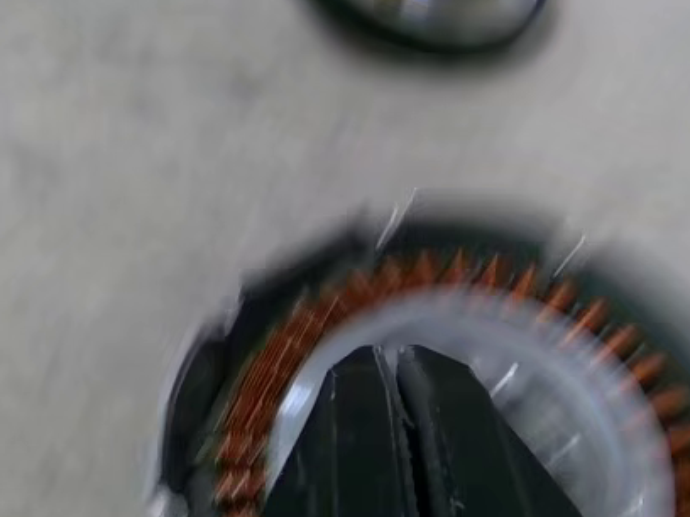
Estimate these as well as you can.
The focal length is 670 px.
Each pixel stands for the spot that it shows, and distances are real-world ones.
Q1. Please estimate how far point (16, 433) lies from point (124, 115).
A1. 81 mm

Q2. How much farther away does point (550, 195) sit than point (16, 433)?
A2. 45 mm

Q3. Between point (332, 83) and point (670, 377), what's the distance?
A3. 106 mm

Q4. If I'm looking through this camera, how far away is point (350, 279)?
A4. 117 mm

Q5. closest to cam between point (670, 377) and point (124, 115)?
A5. Point (670, 377)

Q6. Kindly provide the distance between point (235, 61) and point (550, 195).
A6. 86 mm

Q7. Report the depth value at point (332, 83).
A7. 174 mm

